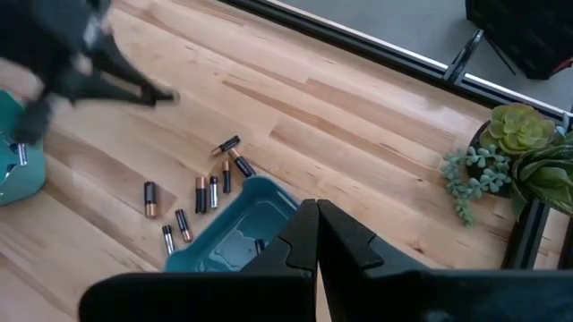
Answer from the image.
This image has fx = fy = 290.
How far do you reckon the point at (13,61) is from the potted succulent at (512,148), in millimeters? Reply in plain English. The point at (13,61) and the potted succulent at (512,148) sit about 488 mm from each other.
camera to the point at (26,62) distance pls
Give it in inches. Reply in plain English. The z-distance from the camera to the point at (26,62) is 9.7 in.
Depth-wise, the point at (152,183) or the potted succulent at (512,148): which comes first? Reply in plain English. Of the two, the point at (152,183) and the potted succulent at (512,148), the one nearest the camera is the potted succulent at (512,148).
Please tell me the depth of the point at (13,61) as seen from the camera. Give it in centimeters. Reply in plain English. Looking through the camera, the point at (13,61) is about 24.5 cm away.
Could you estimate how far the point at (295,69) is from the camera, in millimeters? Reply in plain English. The distance between the lens and the point at (295,69) is 452 mm.
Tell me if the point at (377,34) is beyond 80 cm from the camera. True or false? True.
